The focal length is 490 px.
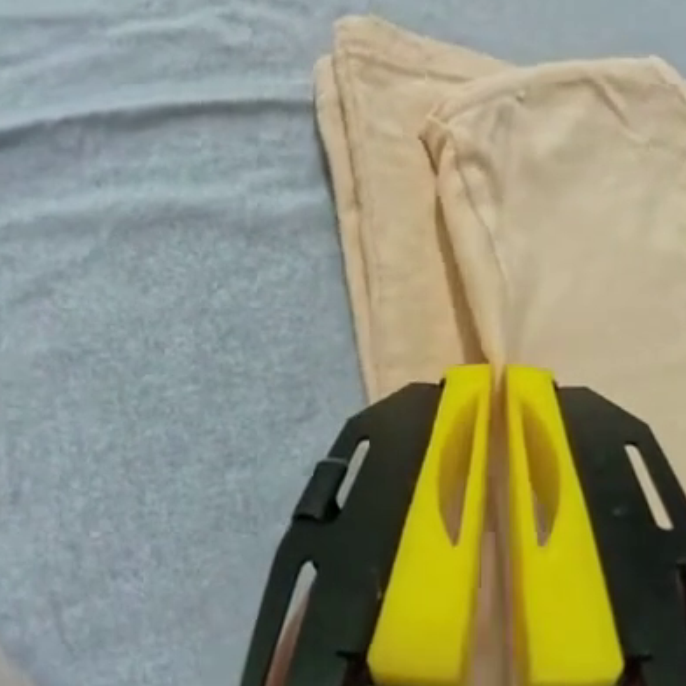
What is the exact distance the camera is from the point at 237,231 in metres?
0.265

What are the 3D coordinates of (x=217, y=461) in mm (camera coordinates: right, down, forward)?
(-65, 58, 248)

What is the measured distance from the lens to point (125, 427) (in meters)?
0.237

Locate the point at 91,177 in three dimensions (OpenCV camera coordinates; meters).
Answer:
(-0.135, -0.085, 0.243)

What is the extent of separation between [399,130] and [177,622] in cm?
28.8

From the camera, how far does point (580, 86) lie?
321 millimetres

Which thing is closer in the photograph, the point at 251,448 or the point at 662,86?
the point at 251,448

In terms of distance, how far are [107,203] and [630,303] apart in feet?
1.127

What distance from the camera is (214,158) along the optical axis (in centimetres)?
26.5

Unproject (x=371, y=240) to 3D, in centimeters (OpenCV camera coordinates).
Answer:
(1.4, -5.5, 26.4)

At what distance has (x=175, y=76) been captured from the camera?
0.261 meters

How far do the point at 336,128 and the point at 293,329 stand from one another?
0.113 m

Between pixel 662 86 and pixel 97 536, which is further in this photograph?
pixel 662 86

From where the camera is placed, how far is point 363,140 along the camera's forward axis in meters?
0.266

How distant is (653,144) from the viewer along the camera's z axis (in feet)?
1.141

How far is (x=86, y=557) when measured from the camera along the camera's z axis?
22.2 centimetres

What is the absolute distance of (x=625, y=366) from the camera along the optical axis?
0.311 metres

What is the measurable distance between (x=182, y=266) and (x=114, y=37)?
146 mm

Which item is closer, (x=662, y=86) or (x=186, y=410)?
(x=186, y=410)

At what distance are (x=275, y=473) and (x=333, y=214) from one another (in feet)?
0.474

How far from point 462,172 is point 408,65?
0.077 meters
